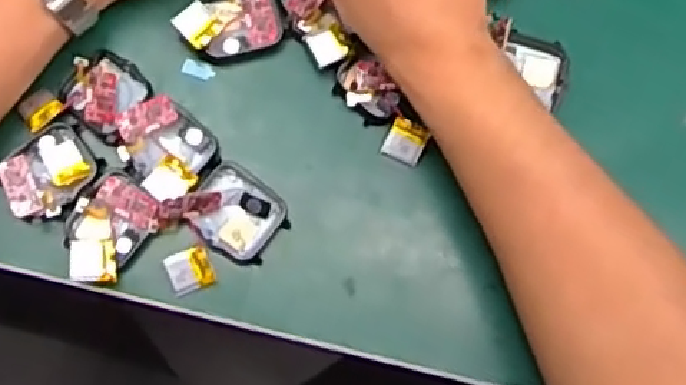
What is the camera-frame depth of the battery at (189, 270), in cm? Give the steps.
Edges: (168, 278), (211, 262)
Physical size parallel to the image plane ≈ 2.2 cm
Apparent size = √((211 - 168)² + (278 - 262)²) = 46 px
Focal length ≈ 840 px
Depth = focal length × physical size / apparent size = 840 × 2.2 / 46 = 40.2 cm
